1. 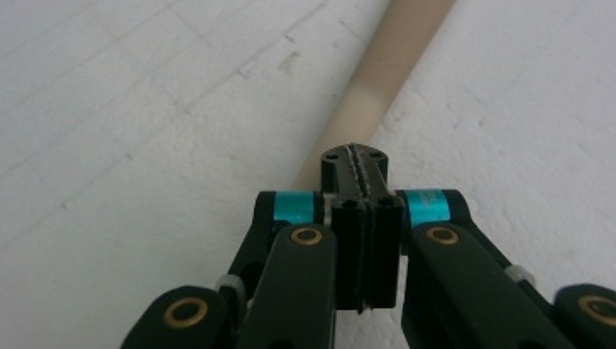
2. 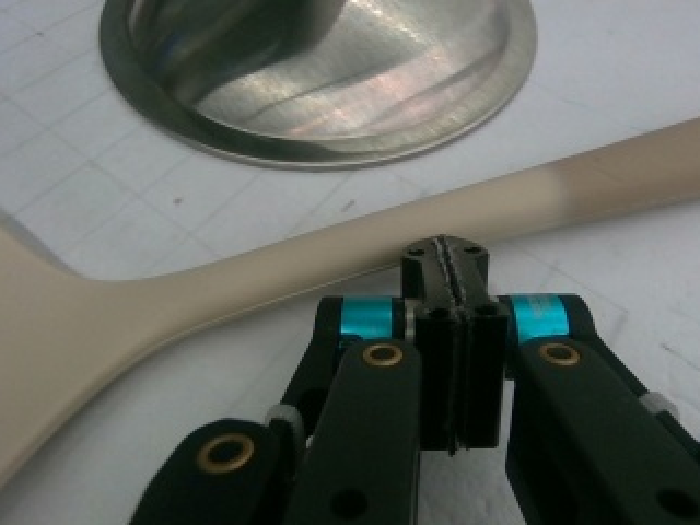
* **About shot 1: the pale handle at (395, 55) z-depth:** 13.4cm.
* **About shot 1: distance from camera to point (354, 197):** 8.0cm.
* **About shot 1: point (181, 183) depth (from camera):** 11.9cm.
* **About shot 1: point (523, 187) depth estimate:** 12.7cm.
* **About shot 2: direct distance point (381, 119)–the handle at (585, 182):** 6.0cm.
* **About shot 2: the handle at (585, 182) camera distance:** 10.7cm.
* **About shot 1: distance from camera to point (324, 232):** 7.3cm.
